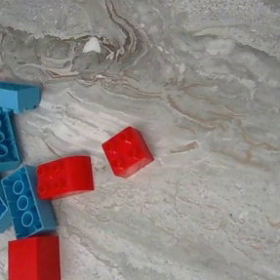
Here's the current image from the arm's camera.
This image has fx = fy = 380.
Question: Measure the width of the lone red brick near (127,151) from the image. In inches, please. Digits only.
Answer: 1.4

